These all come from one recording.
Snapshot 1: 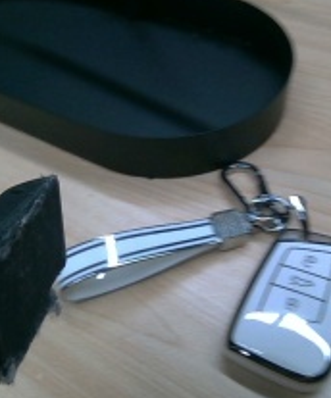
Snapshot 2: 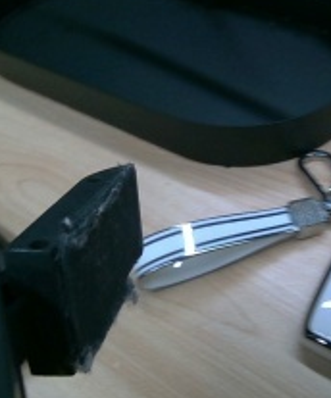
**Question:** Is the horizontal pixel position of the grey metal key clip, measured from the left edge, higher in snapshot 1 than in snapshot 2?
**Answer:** no

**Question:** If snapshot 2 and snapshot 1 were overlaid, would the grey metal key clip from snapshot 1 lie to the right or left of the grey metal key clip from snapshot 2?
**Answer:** left

